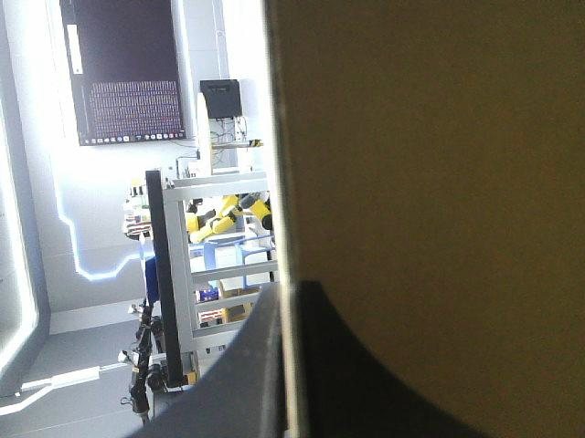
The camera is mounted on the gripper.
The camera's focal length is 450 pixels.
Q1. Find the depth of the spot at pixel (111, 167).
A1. 472.9 cm

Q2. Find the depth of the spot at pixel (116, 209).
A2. 481.0 cm

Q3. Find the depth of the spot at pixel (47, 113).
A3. 449.9 cm

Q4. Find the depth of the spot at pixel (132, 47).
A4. 456.1 cm

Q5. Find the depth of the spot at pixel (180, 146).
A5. 483.5 cm

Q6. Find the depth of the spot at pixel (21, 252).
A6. 430.9 cm

